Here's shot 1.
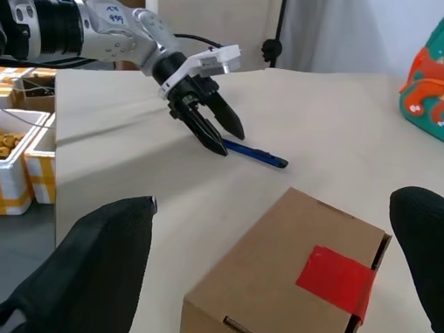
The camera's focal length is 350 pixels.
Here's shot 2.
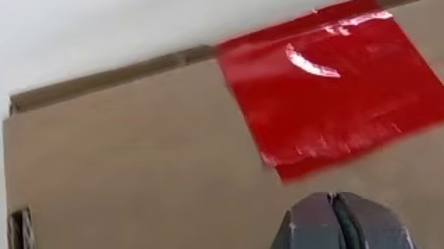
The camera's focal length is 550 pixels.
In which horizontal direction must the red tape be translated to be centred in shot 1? left
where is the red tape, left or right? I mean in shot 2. right
